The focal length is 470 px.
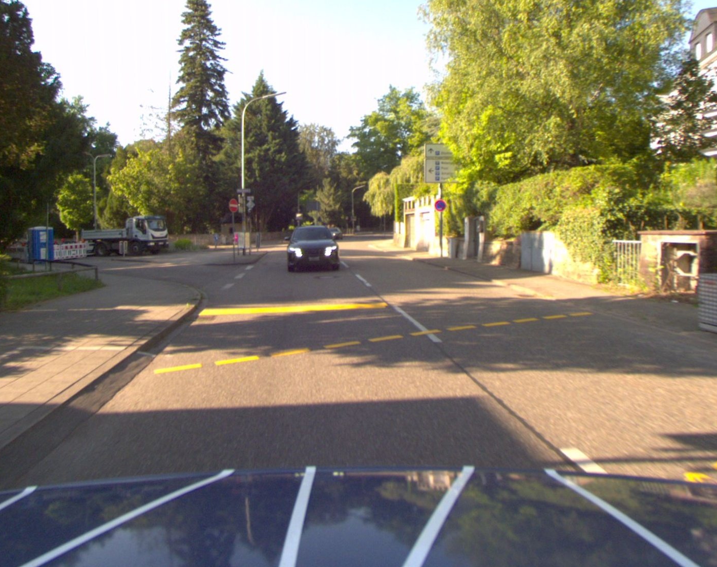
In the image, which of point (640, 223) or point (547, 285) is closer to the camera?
point (640, 223)

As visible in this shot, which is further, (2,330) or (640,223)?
(640,223)

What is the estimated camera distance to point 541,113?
52.0 feet

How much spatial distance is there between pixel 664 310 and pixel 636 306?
57cm

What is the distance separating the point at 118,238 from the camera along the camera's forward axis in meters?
32.0

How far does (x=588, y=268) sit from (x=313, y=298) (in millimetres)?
7070

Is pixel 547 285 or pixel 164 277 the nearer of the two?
pixel 547 285

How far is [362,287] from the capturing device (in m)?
12.7

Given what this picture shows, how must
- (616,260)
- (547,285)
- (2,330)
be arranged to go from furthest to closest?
(547,285)
(616,260)
(2,330)

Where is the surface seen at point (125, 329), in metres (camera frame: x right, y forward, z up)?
(-3.83, 7.38, -0.75)

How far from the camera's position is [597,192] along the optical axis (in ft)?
42.9

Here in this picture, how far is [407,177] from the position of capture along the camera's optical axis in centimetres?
3490

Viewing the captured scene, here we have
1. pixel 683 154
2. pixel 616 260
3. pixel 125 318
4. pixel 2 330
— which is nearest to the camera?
pixel 2 330

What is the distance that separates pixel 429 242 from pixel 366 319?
2099cm

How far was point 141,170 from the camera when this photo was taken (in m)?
42.6

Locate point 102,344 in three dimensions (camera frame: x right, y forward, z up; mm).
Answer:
(-3667, 6401, -858)

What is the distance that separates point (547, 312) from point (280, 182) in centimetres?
4114

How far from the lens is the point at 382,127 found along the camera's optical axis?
2069 inches

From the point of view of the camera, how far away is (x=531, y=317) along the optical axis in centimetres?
897

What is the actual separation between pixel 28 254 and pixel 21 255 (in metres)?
1.04

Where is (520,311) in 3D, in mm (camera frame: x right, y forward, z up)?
(3091, 9637, -490)

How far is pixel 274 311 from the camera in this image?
31.0ft

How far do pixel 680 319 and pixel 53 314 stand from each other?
11406mm
